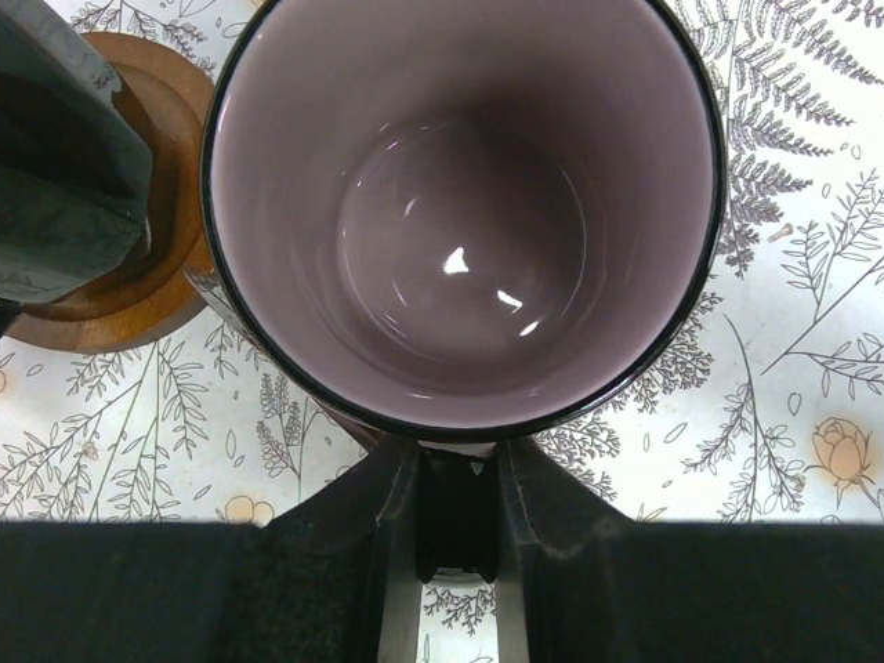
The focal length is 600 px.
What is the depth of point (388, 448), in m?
0.108
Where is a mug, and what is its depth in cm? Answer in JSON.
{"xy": [462, 169], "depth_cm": 14.4}
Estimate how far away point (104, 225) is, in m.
0.152
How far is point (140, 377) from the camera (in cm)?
19.9
